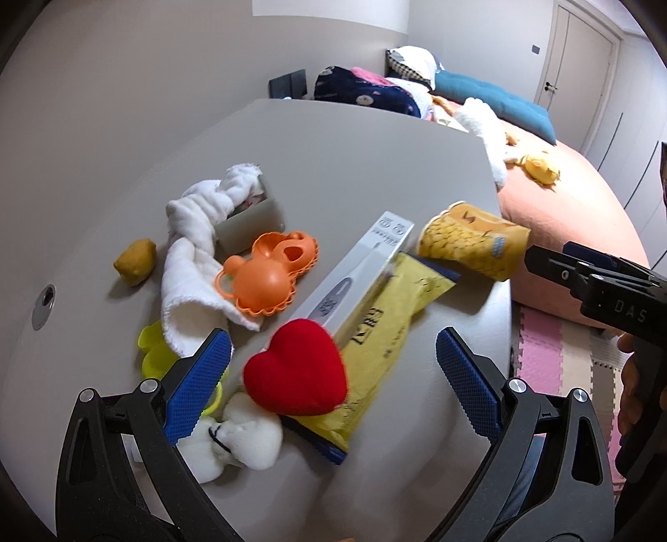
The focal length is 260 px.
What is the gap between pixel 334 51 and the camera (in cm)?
70.0

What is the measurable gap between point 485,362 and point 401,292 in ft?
0.248

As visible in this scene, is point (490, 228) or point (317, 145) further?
point (317, 145)

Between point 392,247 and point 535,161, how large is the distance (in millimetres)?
1189

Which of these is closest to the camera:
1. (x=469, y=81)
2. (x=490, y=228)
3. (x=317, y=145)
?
(x=490, y=228)

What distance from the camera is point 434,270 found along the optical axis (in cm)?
17.2

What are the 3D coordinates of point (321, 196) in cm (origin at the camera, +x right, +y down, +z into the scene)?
(-1.4, -7.1, 25.3)

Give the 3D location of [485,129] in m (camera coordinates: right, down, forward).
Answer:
(0.642, -0.587, 0.850)

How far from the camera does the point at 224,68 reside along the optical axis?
35.0cm

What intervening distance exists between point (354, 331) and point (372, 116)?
411mm

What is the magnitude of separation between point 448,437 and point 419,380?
0.145ft

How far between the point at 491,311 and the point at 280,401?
0.169 meters

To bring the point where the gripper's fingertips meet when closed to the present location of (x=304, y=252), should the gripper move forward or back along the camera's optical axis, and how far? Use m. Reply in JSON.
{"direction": "forward", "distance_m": 0.050}

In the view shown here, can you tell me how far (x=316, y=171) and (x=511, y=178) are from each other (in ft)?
3.185

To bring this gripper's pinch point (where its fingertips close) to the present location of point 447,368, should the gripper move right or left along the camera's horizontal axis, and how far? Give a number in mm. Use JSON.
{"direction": "right", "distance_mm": 48}

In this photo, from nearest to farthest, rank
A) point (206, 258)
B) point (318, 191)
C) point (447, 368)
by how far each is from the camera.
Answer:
1. point (447, 368)
2. point (206, 258)
3. point (318, 191)

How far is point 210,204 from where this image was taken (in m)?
0.185

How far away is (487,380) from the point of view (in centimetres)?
6.8

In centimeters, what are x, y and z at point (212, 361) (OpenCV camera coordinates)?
(-4.9, 3.8, 8.9)

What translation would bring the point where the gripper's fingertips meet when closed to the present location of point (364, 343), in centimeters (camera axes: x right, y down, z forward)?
(1.6, 0.6, 0.1)

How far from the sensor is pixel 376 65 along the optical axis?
3.938ft

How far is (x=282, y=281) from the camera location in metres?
0.164

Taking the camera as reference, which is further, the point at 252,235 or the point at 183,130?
the point at 183,130

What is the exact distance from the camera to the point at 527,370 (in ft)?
2.616

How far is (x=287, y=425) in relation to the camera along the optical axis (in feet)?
0.404

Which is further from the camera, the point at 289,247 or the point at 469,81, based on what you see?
the point at 469,81

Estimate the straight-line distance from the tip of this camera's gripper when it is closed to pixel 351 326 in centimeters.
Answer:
1.4
